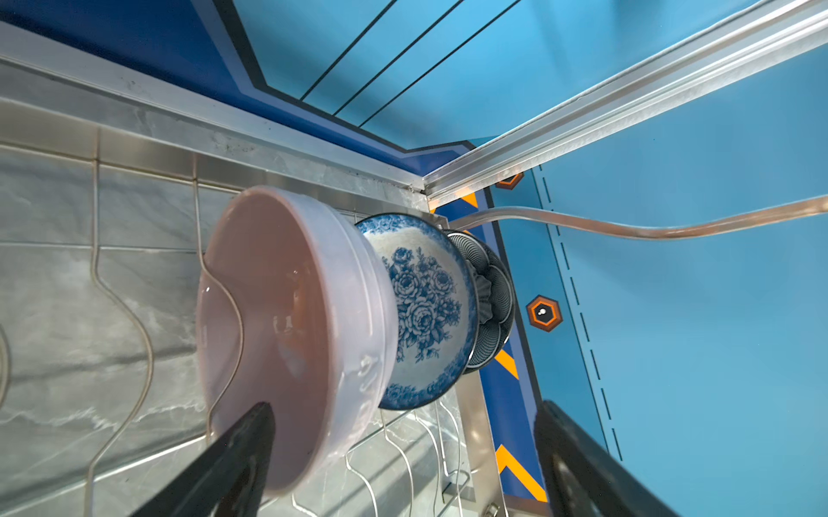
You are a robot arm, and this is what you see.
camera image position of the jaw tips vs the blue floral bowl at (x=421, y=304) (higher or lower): lower
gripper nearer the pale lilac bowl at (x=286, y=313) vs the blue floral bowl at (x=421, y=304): the pale lilac bowl
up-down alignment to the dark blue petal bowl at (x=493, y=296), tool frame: down: 6.0 centimeters
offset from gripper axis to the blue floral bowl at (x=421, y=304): right: 1.1 centimeters, down: 4.7 centimeters
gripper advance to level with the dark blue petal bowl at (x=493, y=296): 15.4 centimeters
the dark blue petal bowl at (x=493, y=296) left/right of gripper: right
